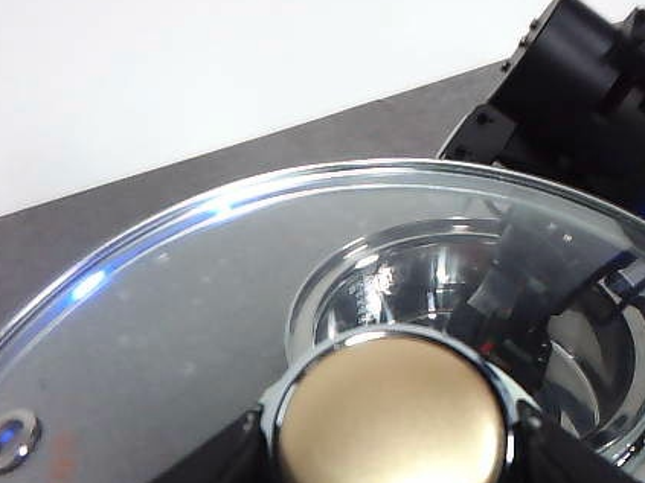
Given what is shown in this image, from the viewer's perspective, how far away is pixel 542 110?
29.6 centimetres

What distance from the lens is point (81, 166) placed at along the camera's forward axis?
2.793 feet

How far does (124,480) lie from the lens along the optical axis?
0.17m

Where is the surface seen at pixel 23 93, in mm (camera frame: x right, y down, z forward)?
(-312, -154, 779)

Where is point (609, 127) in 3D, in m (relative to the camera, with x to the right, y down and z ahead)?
(0.121, -0.049, 0.287)

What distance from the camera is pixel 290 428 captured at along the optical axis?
11.0 cm

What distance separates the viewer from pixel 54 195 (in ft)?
2.81

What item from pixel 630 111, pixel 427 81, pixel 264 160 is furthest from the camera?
pixel 427 81

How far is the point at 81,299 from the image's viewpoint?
7.50 inches

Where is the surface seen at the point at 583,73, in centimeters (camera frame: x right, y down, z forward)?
(10.8, -6.9, 28.3)

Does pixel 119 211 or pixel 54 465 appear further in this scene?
pixel 119 211

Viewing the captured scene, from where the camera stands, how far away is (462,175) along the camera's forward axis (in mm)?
208

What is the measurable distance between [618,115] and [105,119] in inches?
26.28

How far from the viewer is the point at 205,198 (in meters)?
0.20

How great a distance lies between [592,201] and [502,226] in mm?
27

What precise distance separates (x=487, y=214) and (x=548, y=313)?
3.7 centimetres

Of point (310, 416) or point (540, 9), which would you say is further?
point (540, 9)

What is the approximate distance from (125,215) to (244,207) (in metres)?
0.65

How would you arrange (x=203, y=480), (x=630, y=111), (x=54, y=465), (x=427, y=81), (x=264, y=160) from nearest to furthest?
(x=203, y=480) < (x=54, y=465) < (x=630, y=111) < (x=264, y=160) < (x=427, y=81)

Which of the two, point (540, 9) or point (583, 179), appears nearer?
point (583, 179)

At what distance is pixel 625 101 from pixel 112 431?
233 millimetres

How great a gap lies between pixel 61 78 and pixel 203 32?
0.527 feet

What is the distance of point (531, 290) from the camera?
0.679 ft
